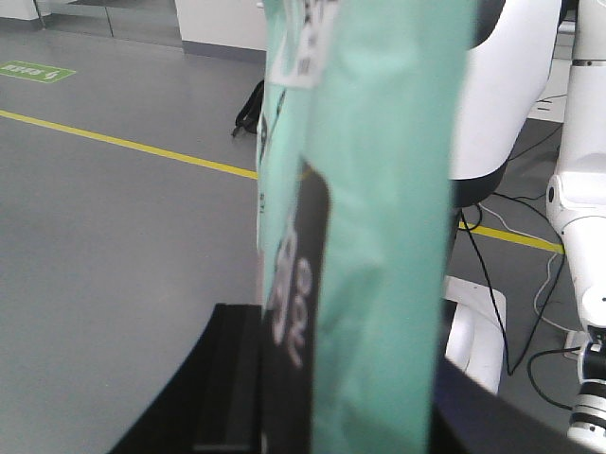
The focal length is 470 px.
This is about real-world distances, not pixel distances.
need distance point <11, 225> to point <83, 182>
Roughly 0.39 metres
Does the gap between the lens and point <23, 107> exceed 1.3 metres? (yes/no)
Yes
Answer this for the image: point <543, 263> closer to the camera than point <593, 84>? (yes/no)
No
Compute the depth of point <37, 372> in camera coordinates.
Roughly 1.42 metres
Can you tell if point <158, 155> is closer to the camera than point <11, 225>? (yes/no)
No
Has point <83, 182> got more than 1.4 metres of space between it and the camera? (yes/no)
Yes
